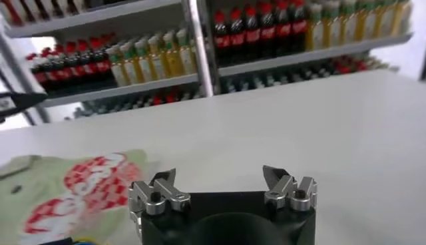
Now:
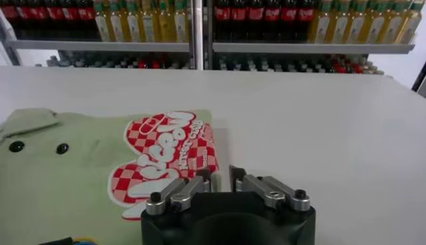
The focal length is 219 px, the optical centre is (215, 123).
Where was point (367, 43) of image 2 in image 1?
[364, 40]
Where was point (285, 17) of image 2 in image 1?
[280, 33]
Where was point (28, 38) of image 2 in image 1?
[56, 96]
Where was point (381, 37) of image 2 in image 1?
[376, 32]
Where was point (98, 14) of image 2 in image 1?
[113, 64]
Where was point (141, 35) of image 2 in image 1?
[153, 74]
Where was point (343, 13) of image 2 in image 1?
[335, 19]
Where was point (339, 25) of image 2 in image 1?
[333, 30]
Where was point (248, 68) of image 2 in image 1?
[255, 86]
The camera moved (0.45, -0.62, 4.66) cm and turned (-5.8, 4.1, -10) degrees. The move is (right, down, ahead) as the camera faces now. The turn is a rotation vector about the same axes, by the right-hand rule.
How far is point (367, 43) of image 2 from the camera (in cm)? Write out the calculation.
Match in image 1: (364, 40)
Lens distortion: small
With the camera's turn undone = (364, 40) rotated by (5.8, -4.1, 10) degrees = (361, 44)
Parallax in x = 361 − 367 = -6 px, too small to triangulate
Depth by eye ≈ 96.2 cm
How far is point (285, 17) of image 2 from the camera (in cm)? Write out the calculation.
Match in image 1: (280, 33)
Lens distortion: small
With the camera's turn undone = (280, 33) rotated by (5.8, -4.1, 10) degrees = (283, 20)
Parallax in y = 20 − 17 = 3 px, too small to triangulate
Depth by eye ≈ 94.1 cm
